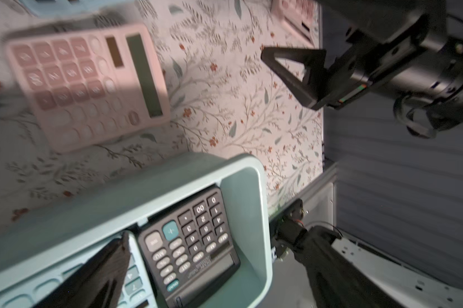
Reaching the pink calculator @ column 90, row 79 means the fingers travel 14 centimetres left, 5 centimetres up and 16 centimetres forward.
